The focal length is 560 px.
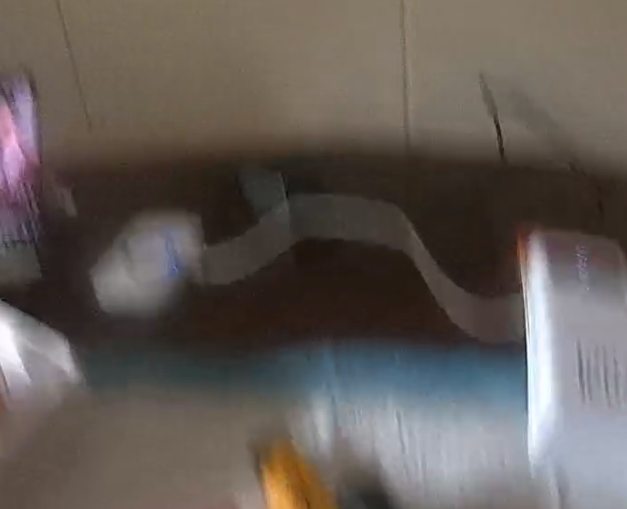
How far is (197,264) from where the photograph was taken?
1.344 ft

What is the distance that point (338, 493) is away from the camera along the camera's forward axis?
24.4 centimetres

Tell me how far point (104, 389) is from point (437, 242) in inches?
10.66

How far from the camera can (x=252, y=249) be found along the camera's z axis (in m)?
0.441

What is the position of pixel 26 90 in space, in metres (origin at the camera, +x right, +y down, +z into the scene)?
(-0.235, -0.153, 0.426)

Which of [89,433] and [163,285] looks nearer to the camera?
[89,433]

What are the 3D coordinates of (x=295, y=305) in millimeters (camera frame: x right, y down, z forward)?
(-12, 34, 375)

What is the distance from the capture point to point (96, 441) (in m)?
0.279

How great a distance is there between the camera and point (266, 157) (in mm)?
614

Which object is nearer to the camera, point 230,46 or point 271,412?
point 271,412

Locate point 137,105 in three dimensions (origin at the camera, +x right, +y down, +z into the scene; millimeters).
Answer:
(-207, -192, 657)

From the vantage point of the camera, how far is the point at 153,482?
25.5cm

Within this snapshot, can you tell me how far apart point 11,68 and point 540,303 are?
67.3 centimetres

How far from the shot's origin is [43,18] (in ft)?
1.982

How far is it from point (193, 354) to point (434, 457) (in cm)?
15.9

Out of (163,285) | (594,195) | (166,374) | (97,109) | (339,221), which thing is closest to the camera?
(166,374)

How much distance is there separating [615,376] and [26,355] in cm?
33.6

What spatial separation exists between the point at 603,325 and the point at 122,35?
1.918ft

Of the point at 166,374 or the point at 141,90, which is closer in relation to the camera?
the point at 166,374

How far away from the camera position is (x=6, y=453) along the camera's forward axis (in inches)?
9.28

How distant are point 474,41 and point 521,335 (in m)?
0.371

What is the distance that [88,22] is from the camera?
606 millimetres

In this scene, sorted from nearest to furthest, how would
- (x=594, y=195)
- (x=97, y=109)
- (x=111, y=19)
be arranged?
(x=594, y=195)
(x=111, y=19)
(x=97, y=109)
